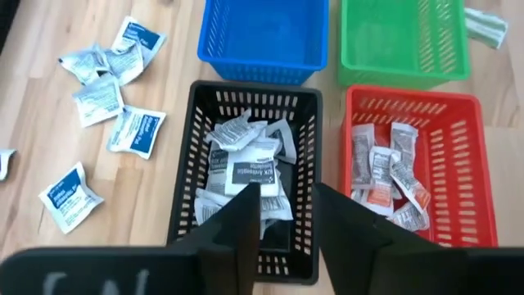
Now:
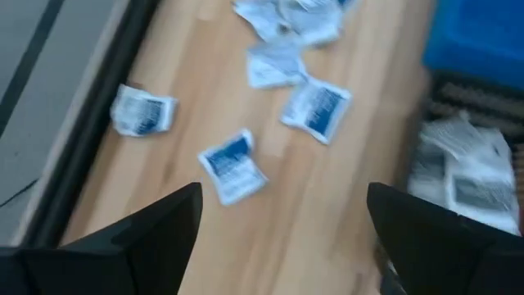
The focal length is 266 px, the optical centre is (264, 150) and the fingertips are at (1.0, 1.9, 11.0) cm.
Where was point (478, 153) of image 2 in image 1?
[250, 140]
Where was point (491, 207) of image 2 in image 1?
[261, 180]
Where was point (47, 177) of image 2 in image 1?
out of view
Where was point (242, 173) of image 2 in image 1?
[79, 200]
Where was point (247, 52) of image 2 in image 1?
[75, 98]
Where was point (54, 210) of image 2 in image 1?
out of view
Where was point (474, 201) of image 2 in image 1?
[248, 179]
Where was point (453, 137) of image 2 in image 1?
[232, 131]
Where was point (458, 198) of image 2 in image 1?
[236, 179]
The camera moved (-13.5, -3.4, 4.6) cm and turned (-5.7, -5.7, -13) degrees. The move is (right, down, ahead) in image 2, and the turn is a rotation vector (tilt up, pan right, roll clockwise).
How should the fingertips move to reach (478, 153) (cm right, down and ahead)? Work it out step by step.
In image 1: (250, 140)
Lens distortion: small
With the camera's turn undone = (250, 140) rotated by (5.7, 5.7, 13) degrees = (282, 114)
Shift in x = 282 − 478 = -196 px
Pixels from centre = 282 − 264 = 18 px
Depth = (focal length × move right − pixels from centre × move ahead) / shift = (266 × (-13.5) − 18 × 4.6) / (-196) = (-3591 − 82.8) / (-196) = -3673.8 / (-196) = 18.7 cm
Right of the camera ≈ 15.3 cm
Down from the camera ≈ 0.2 cm
Offset = (right, down, depth) − fingertips = (15.3, 0.2, 18.7) − (1.0, 1.9, 11.0) = (14.3, -1.7, 7.7) cm
Is that point where the fingertips would close? no
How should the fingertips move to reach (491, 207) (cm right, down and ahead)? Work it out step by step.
In image 1: (261, 180)
Lens distortion: small
With the camera's turn undone = (261, 180) rotated by (5.7, 5.7, 13) degrees = (284, 155)
Shift in x = 284 − 491 = -207 px
Pixels from centre = 284 − 264 = 20 px
Depth = (focal length × move right − pixels from centre × move ahead) / shift = (266 × (-13.5) − 20 × 4.6) / (-207) = (-3591 − 92) / (-207) = -3683 / (-207) = 17.8 cm
Right of the camera ≈ 15.4 cm
Down from the camera ≈ 3.9 cm
Offset = (right, down, depth) − fingertips = (15.4, 3.9, 17.8) − (1.0, 1.9, 11.0) = (14.4, 2.0, 6.8) cm
Is that point where the fingertips would close? no
